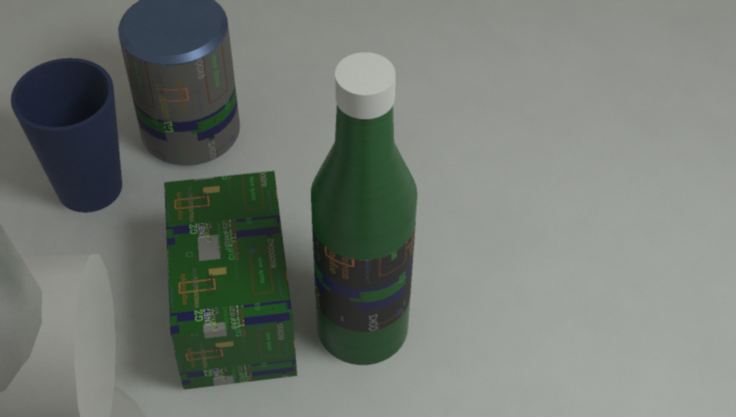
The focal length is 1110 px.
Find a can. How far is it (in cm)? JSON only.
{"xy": [181, 78], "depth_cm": 74.2}
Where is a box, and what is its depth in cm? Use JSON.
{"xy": [228, 281], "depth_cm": 67.4}
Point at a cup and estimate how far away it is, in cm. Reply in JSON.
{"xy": [78, 147], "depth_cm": 72.4}
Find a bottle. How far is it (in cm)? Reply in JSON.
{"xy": [364, 220], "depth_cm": 59.9}
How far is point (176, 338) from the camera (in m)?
0.652
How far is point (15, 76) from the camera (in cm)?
87.1
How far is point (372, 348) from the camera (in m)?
0.698
